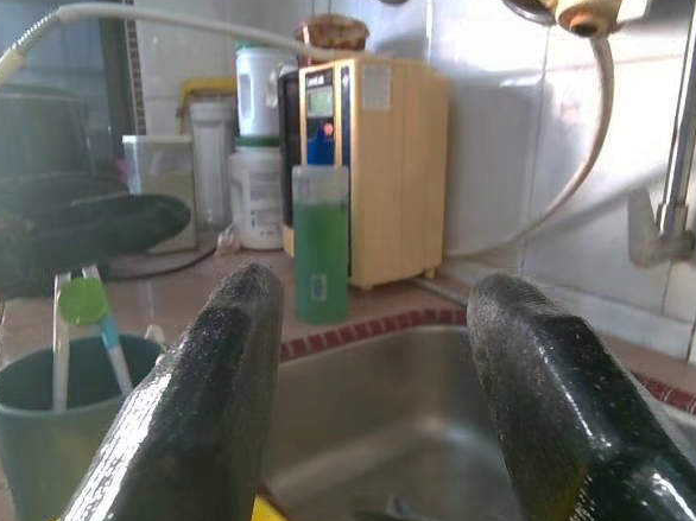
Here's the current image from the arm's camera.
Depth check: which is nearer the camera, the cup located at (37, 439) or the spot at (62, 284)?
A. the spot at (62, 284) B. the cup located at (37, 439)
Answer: B. the cup located at (37, 439)
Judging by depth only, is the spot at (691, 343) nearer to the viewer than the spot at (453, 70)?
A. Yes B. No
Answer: A. Yes
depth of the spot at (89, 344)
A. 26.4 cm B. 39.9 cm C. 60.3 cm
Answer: A. 26.4 cm
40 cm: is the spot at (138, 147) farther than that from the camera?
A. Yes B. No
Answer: A. Yes
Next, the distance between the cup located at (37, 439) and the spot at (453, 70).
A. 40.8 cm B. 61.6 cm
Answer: B. 61.6 cm
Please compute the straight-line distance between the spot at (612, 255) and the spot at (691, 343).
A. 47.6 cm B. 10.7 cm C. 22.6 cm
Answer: B. 10.7 cm
